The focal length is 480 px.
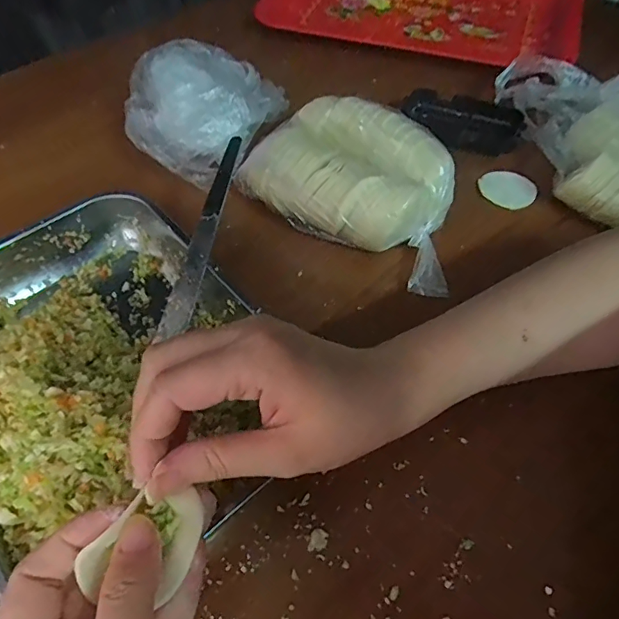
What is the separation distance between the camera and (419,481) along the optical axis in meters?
0.28

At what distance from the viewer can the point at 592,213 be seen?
401 millimetres

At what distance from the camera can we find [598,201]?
0.39 m

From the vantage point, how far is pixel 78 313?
345mm

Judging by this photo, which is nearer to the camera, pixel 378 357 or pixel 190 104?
pixel 378 357

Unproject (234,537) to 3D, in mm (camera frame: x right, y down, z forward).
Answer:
(-42, 127, 268)

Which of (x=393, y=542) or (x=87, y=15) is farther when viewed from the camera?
(x=87, y=15)

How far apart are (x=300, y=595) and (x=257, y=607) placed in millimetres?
23

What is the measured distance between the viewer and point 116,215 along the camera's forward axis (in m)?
0.38

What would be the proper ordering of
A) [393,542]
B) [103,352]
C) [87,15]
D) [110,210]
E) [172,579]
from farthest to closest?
[87,15] > [110,210] > [103,352] > [393,542] > [172,579]

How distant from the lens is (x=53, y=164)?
844mm

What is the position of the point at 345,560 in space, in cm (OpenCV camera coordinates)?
(1.9, 13.6, 26.2)

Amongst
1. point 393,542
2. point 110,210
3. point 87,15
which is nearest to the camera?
point 393,542

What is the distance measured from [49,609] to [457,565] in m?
0.20

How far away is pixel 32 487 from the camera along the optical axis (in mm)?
234

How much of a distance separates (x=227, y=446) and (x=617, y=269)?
248 millimetres

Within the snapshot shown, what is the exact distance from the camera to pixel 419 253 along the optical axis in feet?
1.22

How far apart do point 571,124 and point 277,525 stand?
0.41 m

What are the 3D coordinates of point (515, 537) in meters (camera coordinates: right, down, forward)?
(0.115, 0.127, 0.269)

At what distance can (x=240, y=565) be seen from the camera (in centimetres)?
26.0

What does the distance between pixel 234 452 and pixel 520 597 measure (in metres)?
0.17

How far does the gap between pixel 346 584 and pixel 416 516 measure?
2.11 inches
